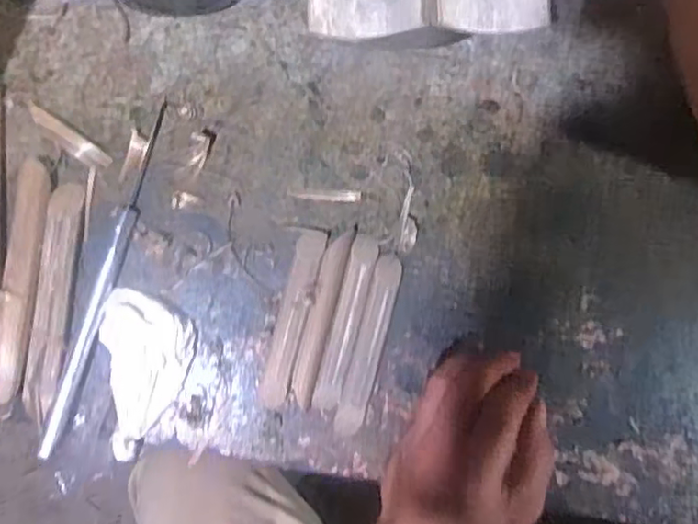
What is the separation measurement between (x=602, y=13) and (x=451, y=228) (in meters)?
0.180

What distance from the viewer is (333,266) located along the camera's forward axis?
0.417m

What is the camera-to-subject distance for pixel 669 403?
446 mm

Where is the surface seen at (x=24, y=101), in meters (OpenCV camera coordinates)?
(-0.212, -0.105, 0.403)

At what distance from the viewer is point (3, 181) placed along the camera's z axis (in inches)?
15.89

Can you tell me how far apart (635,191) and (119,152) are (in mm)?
349

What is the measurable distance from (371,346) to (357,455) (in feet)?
0.247

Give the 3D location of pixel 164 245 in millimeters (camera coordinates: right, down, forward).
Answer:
(-123, -11, 418)

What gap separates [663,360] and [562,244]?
10.4cm

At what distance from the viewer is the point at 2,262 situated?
402 millimetres

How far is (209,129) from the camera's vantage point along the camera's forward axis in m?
0.427

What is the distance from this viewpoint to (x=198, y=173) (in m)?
0.424

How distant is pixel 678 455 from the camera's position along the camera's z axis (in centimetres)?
44.4

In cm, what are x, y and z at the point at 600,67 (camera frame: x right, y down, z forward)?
(16.9, -13.1, 44.3)

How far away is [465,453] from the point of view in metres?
0.362

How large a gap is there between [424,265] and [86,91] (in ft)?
0.834

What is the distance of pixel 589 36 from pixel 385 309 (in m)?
0.232

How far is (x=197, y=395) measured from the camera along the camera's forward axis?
420 mm
